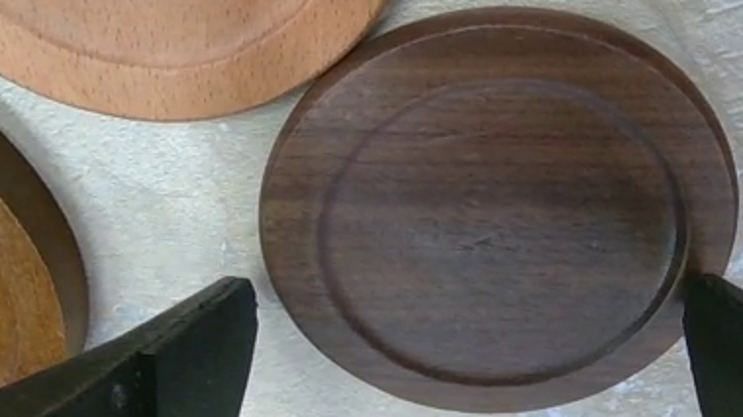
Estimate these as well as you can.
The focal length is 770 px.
**Question:** width of the grooved coaster seen at (493,196)? I need it in cm.
**Answer:** 8.8 cm

